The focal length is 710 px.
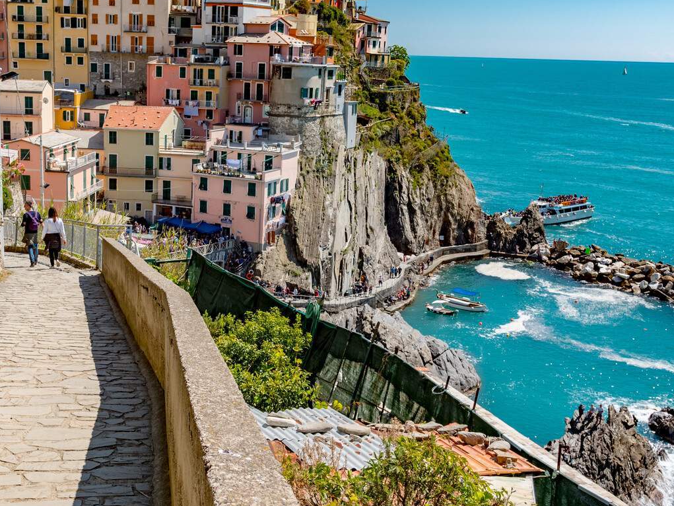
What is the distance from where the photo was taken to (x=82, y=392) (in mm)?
7207

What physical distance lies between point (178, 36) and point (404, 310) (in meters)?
34.3

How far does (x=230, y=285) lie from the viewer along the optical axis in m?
14.4

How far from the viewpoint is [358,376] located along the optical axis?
13034mm

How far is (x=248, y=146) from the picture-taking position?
192 ft

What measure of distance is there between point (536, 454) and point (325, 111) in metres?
56.0

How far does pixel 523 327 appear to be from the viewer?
5211cm

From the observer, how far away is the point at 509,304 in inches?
2271

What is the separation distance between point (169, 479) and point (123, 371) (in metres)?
3.26

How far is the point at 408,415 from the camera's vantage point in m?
12.5

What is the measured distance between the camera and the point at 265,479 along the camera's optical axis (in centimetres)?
311

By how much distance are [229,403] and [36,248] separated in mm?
13696

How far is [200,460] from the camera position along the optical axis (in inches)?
133

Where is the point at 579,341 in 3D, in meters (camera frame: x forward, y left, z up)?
(49.99, -15.75, -5.73)

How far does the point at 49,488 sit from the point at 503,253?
70.7 m

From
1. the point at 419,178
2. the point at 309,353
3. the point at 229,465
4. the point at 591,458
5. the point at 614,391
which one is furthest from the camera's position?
the point at 419,178

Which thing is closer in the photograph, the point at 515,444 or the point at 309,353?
the point at 515,444

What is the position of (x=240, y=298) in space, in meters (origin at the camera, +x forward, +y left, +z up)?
(14.11, 1.94, -0.89)

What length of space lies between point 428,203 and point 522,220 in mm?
9632

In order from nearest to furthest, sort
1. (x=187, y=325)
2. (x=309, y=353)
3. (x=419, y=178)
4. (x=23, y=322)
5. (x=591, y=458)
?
1. (x=187, y=325)
2. (x=23, y=322)
3. (x=309, y=353)
4. (x=591, y=458)
5. (x=419, y=178)

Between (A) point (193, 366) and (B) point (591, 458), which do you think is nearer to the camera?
(A) point (193, 366)

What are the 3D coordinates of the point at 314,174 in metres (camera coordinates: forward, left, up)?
(60.32, 2.02, 6.64)

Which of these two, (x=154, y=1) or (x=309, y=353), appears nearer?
(x=309, y=353)
